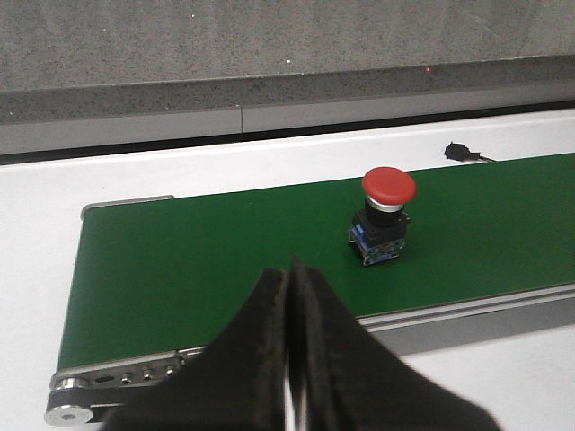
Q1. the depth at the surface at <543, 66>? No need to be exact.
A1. roughly 23 inches

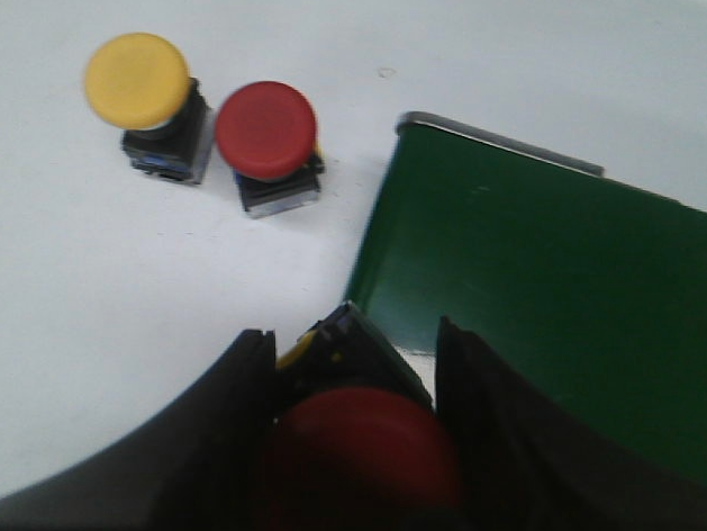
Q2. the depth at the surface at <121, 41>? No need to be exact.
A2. roughly 8 inches

